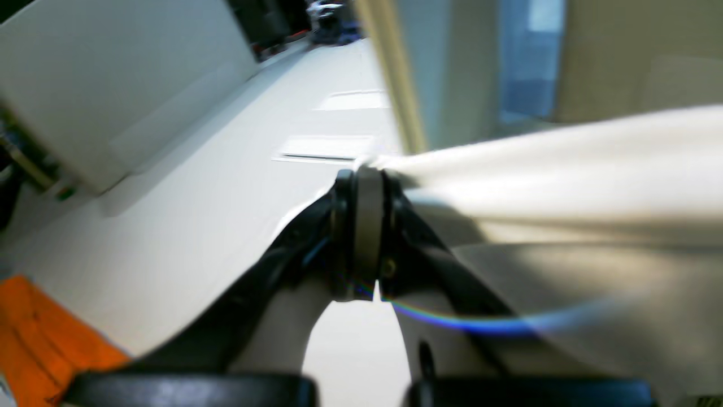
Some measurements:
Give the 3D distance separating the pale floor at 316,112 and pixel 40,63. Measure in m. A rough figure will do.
The 3D distance between the pale floor at 316,112 and pixel 40,63 comes to 0.66 m.

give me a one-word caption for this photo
gripper

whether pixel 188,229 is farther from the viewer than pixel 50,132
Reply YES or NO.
NO

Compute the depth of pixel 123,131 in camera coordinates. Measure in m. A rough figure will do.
The distance from the camera to pixel 123,131 is 0.88 m.

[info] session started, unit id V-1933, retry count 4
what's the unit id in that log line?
the unit id is V-1933.

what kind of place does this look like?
indoors, in a room

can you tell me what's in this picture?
a black gripper is in front of some blurry whitish material, with a pale surface and something orange off to the left.

